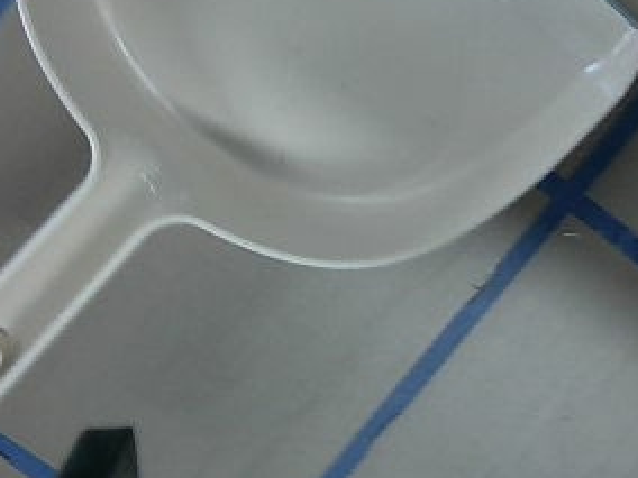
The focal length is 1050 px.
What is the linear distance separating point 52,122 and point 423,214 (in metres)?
0.160

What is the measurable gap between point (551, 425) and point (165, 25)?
0.790 feet

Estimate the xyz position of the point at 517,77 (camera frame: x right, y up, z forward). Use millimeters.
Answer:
(81, 66, 423)

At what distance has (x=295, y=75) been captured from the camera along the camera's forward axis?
1.407 feet

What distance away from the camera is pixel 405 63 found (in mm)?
425

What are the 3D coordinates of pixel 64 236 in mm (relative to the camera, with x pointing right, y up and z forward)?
(-96, 1, 403)

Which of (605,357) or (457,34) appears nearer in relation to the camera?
(457,34)

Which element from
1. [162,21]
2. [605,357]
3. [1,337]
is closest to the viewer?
[1,337]

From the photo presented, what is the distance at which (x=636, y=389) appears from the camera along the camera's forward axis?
0.462 metres

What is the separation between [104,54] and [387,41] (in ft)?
0.380

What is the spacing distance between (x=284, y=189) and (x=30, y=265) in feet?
0.352

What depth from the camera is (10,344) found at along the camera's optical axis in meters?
0.399

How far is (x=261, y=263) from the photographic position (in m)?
0.455

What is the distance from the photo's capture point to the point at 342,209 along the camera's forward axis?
1.461ft

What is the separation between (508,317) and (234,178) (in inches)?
5.22

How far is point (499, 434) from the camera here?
0.470 meters

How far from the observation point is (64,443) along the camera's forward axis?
48.2 centimetres

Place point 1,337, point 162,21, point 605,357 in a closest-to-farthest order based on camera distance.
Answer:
point 1,337
point 162,21
point 605,357

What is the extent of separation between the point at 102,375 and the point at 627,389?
0.232 m

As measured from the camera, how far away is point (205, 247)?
0.455 meters

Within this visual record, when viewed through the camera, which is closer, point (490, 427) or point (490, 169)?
point (490, 169)

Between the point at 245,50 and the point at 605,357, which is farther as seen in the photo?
the point at 605,357

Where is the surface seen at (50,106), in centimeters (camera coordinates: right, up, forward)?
(-11.1, 5.5, 44.2)
